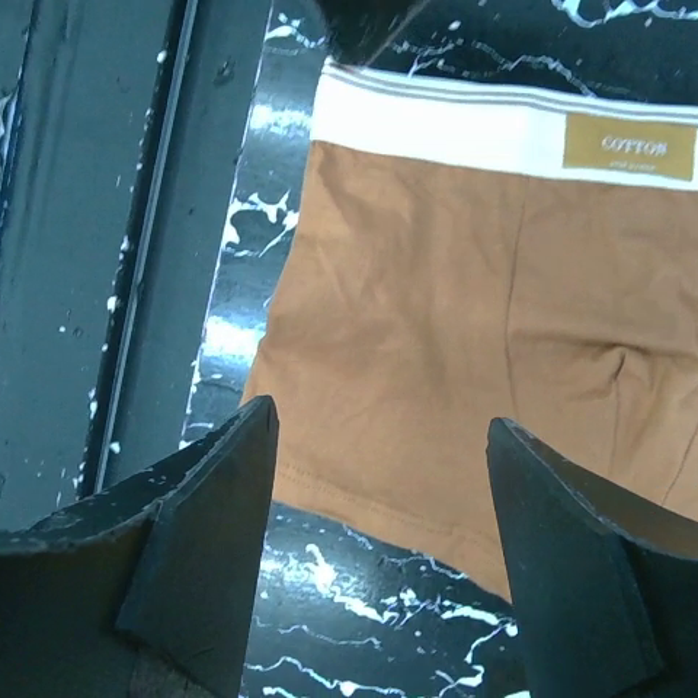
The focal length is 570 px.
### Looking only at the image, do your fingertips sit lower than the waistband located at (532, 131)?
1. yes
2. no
1

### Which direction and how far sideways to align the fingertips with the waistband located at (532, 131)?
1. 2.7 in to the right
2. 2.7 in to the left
1

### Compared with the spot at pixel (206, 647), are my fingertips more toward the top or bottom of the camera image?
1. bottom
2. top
2

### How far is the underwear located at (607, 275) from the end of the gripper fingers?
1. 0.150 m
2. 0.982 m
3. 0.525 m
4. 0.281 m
1

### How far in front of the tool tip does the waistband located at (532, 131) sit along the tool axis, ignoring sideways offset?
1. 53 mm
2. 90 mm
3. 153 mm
3

